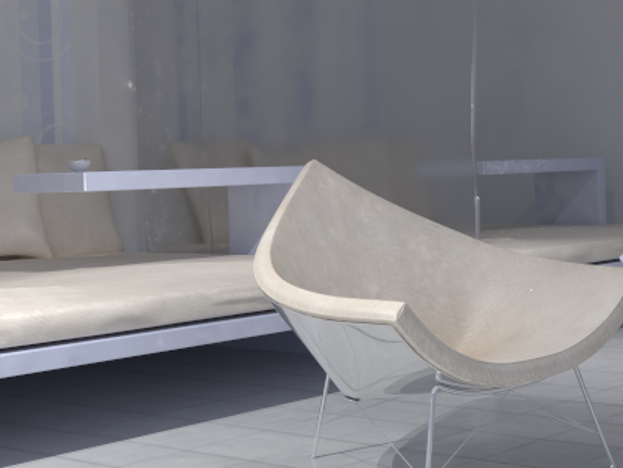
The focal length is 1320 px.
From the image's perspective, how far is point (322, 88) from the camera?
5.30 metres

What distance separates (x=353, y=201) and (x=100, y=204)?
275 cm

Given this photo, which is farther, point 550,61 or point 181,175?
point 550,61

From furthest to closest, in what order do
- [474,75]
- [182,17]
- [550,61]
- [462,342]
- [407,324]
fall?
[550,61], [182,17], [474,75], [462,342], [407,324]

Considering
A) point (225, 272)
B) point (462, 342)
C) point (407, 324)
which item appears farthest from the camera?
point (225, 272)

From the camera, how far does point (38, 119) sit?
6.10 meters

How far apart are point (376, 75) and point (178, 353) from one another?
1421 mm

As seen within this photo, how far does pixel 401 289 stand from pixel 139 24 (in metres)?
3.14

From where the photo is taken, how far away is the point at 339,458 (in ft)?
11.2

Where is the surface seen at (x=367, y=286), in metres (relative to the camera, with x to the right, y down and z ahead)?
(0.14, 0.13, 3.24)

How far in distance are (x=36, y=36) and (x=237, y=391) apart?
232cm

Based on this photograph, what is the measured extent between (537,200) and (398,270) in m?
3.94

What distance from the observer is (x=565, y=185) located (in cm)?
698

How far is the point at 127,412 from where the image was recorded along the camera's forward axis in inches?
167

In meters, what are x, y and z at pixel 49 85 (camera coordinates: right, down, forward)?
(-1.17, -0.67, 6.14)

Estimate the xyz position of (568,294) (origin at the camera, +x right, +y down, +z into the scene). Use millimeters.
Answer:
(629, 149, 3206)

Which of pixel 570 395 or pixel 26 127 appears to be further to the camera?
pixel 26 127

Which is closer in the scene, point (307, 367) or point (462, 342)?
point (462, 342)

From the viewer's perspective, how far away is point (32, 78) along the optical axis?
607 cm

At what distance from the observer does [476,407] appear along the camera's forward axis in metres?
3.99

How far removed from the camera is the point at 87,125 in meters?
6.16

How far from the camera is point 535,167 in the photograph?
21.1 feet

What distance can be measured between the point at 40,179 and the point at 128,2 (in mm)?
1654
